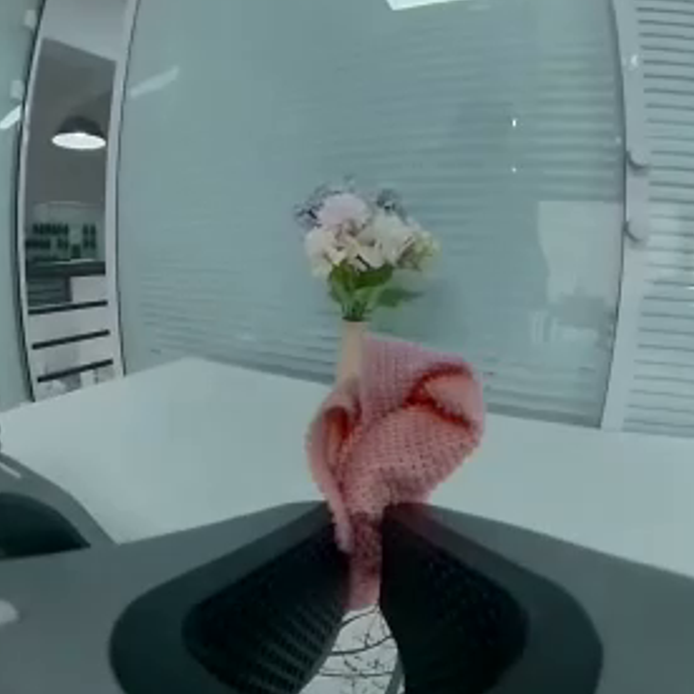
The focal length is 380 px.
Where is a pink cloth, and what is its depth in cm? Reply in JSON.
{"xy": [393, 431], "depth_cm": 10.6}
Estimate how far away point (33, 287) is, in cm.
184.1
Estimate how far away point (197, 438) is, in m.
0.422
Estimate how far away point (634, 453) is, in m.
0.392
